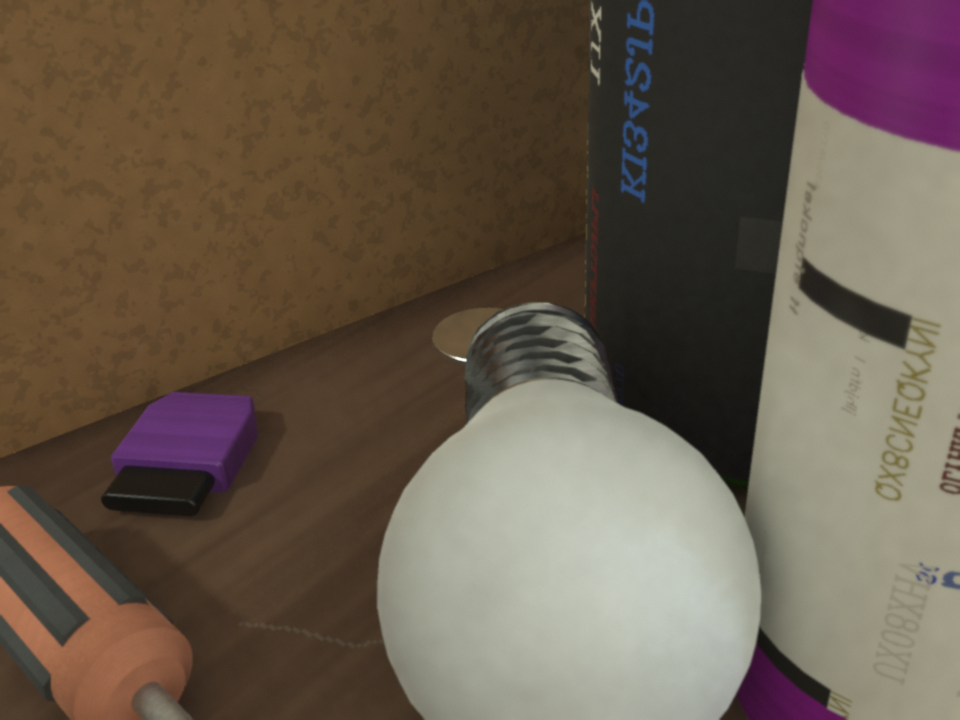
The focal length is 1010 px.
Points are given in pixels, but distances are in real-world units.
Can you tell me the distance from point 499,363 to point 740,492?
56 millimetres

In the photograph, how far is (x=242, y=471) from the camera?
20.1cm

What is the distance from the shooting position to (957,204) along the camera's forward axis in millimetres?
91

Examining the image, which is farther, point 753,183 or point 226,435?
point 226,435

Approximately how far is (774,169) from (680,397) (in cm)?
4.7

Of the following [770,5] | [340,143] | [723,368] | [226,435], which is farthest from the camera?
[340,143]

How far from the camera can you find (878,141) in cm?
9.5

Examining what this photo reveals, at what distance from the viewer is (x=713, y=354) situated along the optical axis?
0.568 feet

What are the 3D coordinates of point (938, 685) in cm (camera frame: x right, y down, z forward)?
(5.4, 3.8, 11.9)

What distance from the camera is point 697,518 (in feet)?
0.390

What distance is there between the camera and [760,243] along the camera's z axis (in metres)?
0.159

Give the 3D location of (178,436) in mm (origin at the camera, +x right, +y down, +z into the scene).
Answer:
(-59, 15, 199)

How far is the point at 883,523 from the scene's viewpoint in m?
0.112

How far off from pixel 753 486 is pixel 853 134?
0.054 metres

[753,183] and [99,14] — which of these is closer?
[753,183]

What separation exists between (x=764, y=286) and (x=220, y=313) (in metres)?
0.121

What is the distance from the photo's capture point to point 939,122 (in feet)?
0.293

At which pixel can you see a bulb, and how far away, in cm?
(564, 549), 11.3 cm
